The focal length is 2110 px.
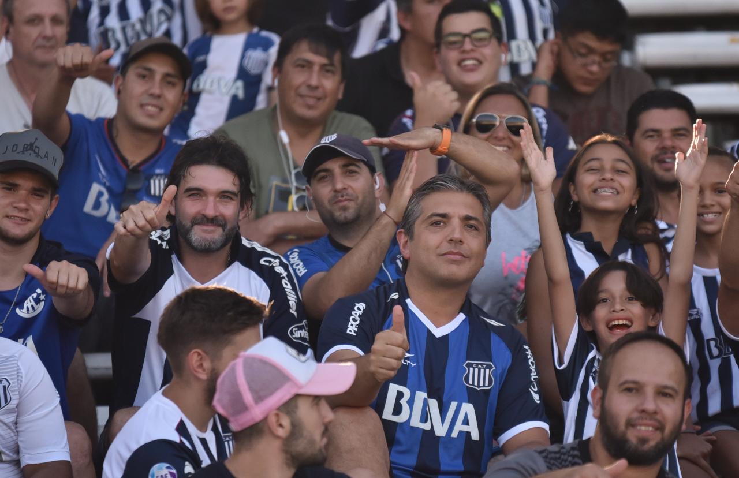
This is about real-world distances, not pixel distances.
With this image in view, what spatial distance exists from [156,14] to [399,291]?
602cm

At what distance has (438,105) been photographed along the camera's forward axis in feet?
34.9

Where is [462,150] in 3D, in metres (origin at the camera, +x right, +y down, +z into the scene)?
(0.40, -0.38, 9.15)

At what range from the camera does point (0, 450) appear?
7156 mm

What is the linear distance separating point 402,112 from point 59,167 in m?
4.23

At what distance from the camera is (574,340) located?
26.7 feet

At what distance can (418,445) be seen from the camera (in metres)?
7.56

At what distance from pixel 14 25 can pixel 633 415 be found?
574 cm

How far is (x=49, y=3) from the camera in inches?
448

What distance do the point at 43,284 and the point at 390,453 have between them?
1.39 m

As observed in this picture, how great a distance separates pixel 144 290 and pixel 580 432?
1813mm

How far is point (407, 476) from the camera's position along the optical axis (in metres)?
7.54

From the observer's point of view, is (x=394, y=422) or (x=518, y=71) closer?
(x=394, y=422)

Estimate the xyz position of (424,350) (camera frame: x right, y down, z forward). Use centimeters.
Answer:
(20, 41, 786)

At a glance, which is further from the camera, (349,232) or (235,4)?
(235,4)

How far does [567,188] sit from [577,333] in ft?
4.78

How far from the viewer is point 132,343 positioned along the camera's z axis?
8328 mm

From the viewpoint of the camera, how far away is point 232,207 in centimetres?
871

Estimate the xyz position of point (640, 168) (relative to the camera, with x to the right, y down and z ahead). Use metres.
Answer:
(1.21, -0.32, 9.47)

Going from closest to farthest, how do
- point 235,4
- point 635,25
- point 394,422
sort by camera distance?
point 394,422 → point 235,4 → point 635,25

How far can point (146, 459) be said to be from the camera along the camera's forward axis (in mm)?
6242

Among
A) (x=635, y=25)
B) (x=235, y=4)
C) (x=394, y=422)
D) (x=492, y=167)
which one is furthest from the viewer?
(x=635, y=25)

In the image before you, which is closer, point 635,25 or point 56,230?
point 56,230
